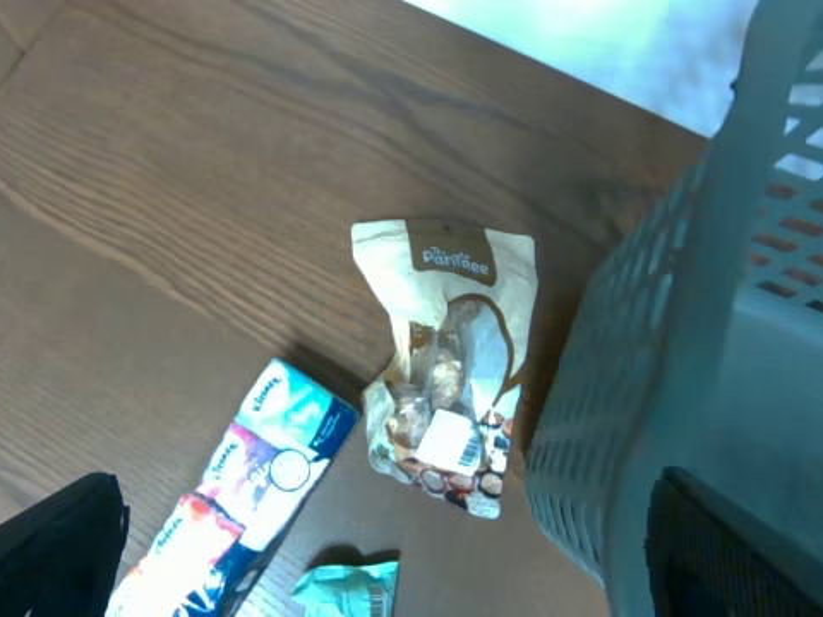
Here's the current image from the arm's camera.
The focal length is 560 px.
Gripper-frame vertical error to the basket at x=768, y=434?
Down by 18.6 cm

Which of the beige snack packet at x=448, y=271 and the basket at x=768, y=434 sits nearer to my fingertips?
The beige snack packet

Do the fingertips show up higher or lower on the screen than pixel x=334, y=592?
Higher

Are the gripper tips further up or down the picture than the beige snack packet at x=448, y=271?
Down

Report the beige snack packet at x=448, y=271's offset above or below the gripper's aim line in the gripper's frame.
Down by 8.6 cm

